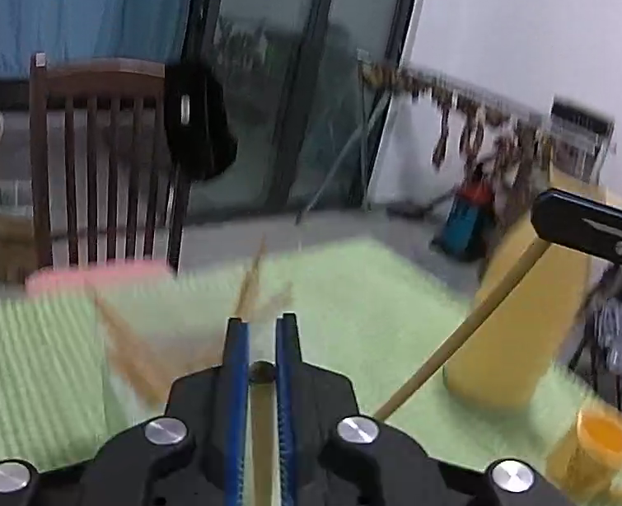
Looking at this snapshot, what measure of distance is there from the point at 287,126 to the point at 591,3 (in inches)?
70.44

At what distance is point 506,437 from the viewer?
57.7 centimetres

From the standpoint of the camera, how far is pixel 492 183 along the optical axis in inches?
105.42

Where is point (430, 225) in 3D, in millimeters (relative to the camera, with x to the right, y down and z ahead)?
(757, -165, 3143)

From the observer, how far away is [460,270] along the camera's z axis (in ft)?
8.762

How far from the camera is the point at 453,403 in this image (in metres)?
0.620

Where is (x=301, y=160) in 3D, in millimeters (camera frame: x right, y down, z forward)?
(-51, -502, 2723)

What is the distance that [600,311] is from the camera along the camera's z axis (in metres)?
1.663

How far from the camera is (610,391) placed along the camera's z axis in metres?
1.858

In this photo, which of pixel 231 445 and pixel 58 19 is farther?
pixel 58 19

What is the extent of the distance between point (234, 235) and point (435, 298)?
5.689ft

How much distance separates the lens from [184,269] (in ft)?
6.868

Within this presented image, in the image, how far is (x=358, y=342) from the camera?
0.690m

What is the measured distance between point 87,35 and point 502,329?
2.940m

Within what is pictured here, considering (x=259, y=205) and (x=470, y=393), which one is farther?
(x=259, y=205)

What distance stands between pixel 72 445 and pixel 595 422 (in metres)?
0.582

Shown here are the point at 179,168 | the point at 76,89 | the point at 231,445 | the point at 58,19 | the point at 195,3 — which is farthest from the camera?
the point at 58,19

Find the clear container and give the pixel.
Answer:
(174,353)
